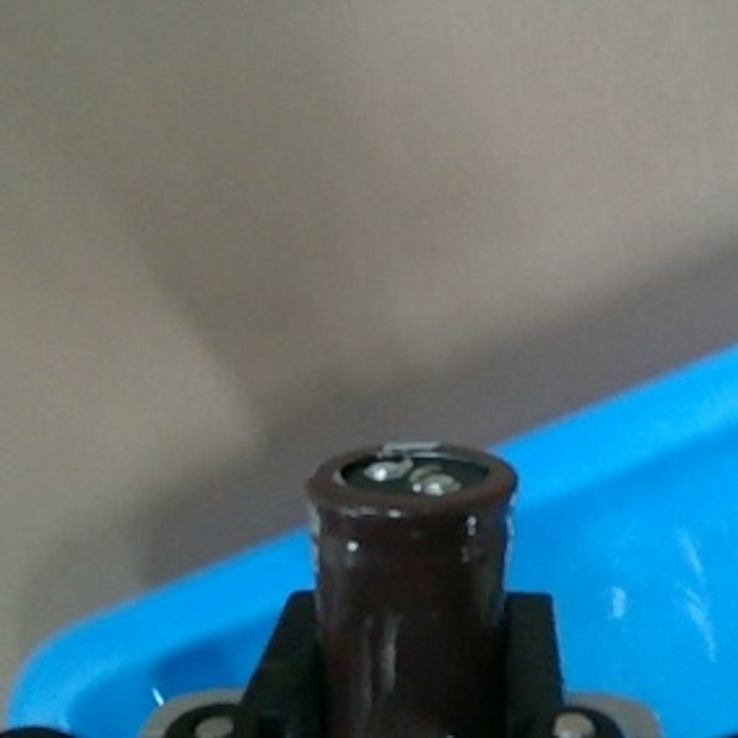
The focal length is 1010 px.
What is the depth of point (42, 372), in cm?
24.2
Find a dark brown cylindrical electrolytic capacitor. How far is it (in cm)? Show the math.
Position in the image: (411, 523)
Endpoints: (326, 682), (500, 682)
Size in the image = 500 - 326 = 174 px
Real size ≈ 2.3 cm
Distance from the camera = focal length * real size / size in the image = 1010 * 2.3 / 174 = 13.4 cm
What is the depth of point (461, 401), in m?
0.235
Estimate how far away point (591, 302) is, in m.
0.227
